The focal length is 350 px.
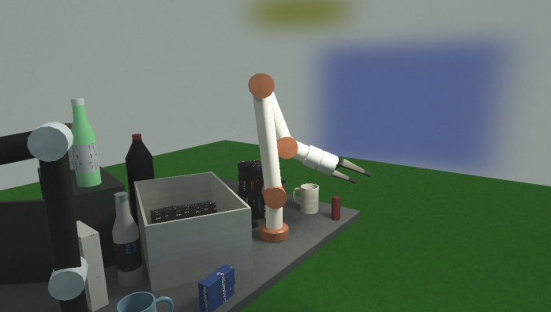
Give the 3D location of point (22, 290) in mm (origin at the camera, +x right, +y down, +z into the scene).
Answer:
(-620, 329, 842)

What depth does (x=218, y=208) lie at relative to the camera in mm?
1190

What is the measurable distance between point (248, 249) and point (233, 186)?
705mm

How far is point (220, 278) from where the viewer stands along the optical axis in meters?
0.778

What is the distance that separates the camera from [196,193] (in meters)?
1.226

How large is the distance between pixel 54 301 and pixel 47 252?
0.407 ft

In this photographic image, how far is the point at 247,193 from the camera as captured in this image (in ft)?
3.998

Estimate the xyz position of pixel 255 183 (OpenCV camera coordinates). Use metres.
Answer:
(-0.072, 0.096, 1.222)

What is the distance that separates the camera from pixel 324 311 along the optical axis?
207.7 centimetres

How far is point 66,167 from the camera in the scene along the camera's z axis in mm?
599

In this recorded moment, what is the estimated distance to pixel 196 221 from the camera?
0.848 meters

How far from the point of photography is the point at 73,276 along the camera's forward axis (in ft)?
2.037

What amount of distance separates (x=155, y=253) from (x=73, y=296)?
0.693 ft

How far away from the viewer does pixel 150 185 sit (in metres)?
1.151

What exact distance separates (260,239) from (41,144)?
69.3 cm

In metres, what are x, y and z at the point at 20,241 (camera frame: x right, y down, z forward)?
(-0.624, 0.209, 0.841)

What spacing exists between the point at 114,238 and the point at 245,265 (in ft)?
1.093

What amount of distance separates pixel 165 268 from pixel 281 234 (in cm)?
37.2
